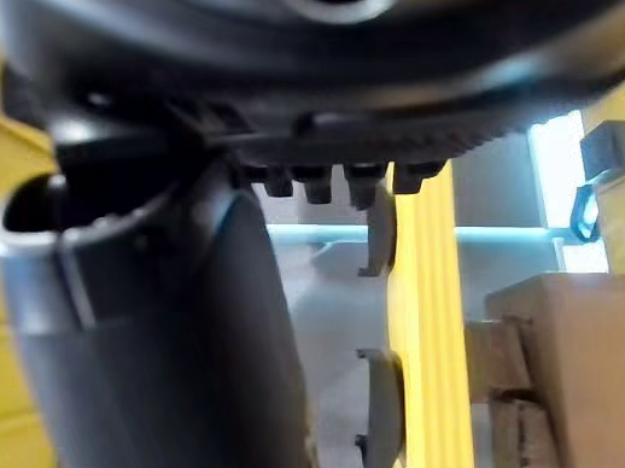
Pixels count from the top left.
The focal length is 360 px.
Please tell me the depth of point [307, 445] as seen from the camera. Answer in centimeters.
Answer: Its depth is about 8.5 cm.
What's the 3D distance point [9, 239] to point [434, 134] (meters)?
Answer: Somewhere around 0.070 m.
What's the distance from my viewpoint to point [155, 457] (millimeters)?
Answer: I'd estimate 63 mm.
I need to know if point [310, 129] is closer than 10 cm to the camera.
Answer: yes
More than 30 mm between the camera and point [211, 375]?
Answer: yes
